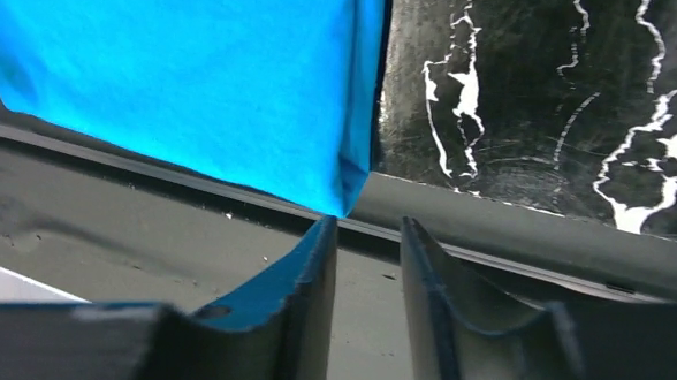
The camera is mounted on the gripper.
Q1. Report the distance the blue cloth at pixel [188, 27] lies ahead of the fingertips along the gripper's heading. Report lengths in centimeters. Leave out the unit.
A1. 6.4

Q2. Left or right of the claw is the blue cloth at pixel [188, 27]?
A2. left

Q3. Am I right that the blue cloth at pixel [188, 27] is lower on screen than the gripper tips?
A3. no

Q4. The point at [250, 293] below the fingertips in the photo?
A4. yes

